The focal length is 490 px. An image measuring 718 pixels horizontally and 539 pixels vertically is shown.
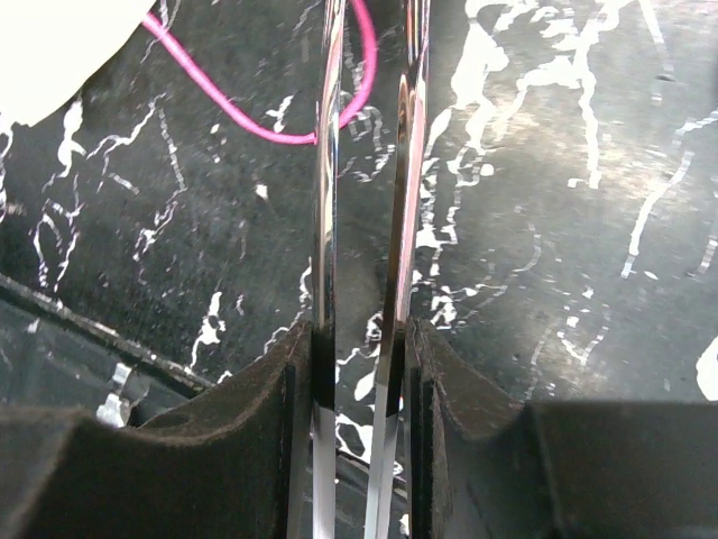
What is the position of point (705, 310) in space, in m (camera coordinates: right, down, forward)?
(0.142, 0.017, 0.189)

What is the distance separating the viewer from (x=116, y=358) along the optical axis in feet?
0.826

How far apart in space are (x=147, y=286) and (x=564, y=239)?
19.3 centimetres

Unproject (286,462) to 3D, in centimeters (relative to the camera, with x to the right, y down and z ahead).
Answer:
(-1.2, 3.3, 8.3)

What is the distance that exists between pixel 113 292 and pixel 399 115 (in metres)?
0.163

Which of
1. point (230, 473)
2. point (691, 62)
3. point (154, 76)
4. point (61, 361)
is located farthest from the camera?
point (61, 361)

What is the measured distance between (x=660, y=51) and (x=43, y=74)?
0.828ft

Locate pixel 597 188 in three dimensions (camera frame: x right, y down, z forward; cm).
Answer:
(9.6, -3.3, 19.0)

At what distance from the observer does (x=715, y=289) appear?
187 millimetres

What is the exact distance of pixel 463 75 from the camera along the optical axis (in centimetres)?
19.4

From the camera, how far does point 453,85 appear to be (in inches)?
7.71

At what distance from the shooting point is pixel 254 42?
210 mm

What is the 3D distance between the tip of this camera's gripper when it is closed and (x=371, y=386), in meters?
0.083

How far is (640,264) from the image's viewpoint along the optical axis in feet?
0.628

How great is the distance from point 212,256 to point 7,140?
116 millimetres

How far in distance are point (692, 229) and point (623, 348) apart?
55mm

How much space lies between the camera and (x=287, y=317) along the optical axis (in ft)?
0.744

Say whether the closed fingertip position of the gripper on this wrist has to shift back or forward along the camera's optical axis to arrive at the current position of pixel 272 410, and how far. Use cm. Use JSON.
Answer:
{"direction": "back", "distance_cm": 6.8}

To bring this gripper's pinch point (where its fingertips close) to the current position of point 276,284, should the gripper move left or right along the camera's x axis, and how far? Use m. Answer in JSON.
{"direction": "left", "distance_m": 0.038}

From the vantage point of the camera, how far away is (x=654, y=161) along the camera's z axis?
0.184m

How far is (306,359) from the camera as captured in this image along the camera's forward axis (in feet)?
0.382

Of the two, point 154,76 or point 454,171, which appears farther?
point 154,76

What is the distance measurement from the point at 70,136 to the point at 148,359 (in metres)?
0.112

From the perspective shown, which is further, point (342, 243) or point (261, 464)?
point (342, 243)

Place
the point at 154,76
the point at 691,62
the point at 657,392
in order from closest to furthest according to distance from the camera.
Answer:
the point at 691,62
the point at 657,392
the point at 154,76

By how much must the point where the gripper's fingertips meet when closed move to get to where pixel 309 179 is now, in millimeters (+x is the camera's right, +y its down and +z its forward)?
(-22, -58, 65)

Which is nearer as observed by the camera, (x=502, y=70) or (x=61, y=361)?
(x=502, y=70)
